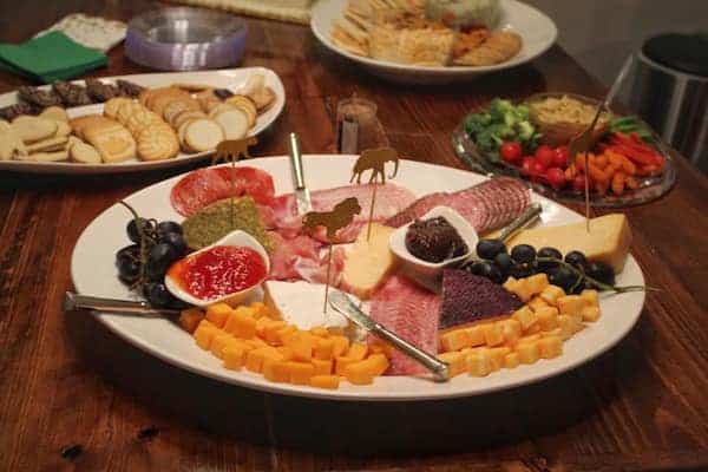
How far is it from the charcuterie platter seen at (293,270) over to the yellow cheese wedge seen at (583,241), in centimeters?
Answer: 25.9 cm.
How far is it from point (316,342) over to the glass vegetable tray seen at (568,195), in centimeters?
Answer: 45.6 cm.
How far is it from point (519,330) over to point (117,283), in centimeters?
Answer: 33.4 cm.
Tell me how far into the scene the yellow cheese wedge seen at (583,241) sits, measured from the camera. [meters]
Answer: 1.106 m.
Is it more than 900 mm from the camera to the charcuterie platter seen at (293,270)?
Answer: Yes.
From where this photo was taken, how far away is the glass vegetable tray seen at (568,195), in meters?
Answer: 1.313 m.
